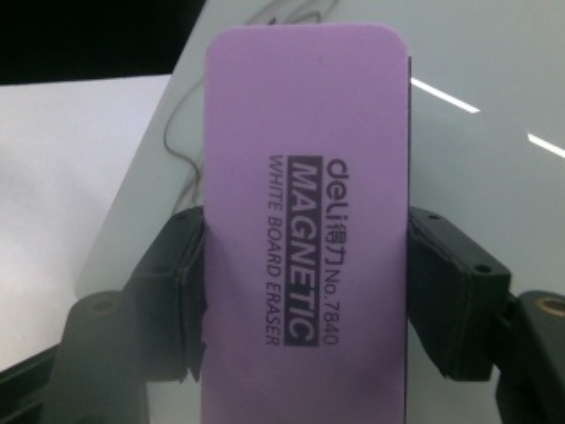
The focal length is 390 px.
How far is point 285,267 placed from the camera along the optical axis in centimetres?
8.7

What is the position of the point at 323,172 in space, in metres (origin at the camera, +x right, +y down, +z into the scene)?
(0.009, -0.009, 0.086)

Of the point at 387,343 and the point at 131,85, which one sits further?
the point at 131,85

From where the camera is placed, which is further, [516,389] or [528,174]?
[528,174]

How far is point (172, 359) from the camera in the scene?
0.072m

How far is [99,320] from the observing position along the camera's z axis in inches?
2.44

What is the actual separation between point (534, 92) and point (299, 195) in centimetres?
10.2

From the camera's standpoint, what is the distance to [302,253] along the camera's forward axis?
0.285ft

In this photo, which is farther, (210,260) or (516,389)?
(210,260)

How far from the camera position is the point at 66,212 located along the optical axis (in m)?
0.293

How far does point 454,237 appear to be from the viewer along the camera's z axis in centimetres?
8.3

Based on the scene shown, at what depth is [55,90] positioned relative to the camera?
42.5 cm

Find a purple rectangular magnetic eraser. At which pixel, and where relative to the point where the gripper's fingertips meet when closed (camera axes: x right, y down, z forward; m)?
(304,212), offset (0.000, -0.006, -0.026)

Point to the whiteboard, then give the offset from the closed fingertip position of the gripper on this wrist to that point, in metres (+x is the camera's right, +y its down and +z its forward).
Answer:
(532, 106), offset (0.081, -0.043, 0.022)

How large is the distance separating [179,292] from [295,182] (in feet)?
0.114

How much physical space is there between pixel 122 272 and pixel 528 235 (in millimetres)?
194

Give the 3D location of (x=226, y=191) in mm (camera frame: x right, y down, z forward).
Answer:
(-13, -5, 89)

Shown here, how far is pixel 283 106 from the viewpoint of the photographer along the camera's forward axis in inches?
3.43

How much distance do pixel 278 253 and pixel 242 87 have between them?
1.53 inches
